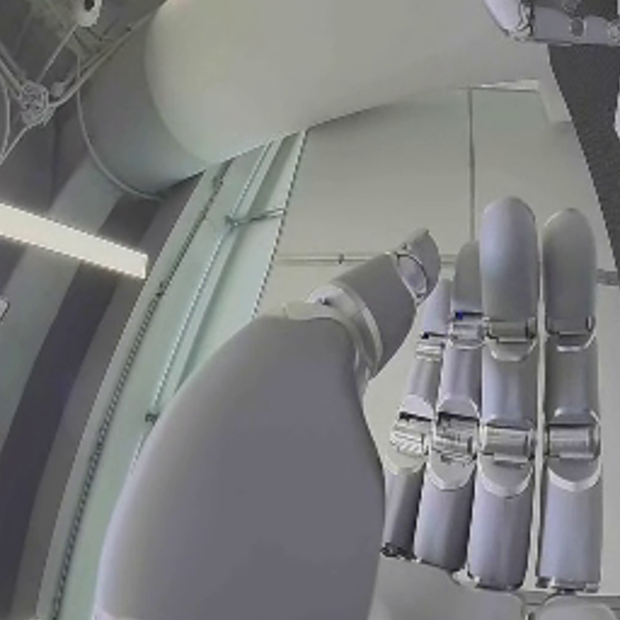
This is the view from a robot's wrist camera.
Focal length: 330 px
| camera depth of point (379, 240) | 1.3 m |
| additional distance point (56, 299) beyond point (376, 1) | 0.4 m |
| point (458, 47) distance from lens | 1.1 m |
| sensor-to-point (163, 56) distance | 1.3 m |
